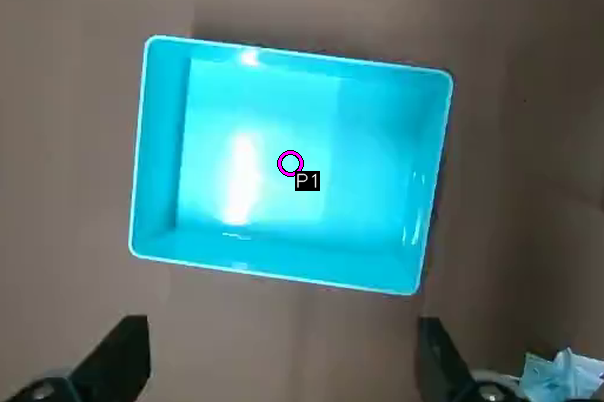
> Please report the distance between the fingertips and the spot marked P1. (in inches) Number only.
16.8
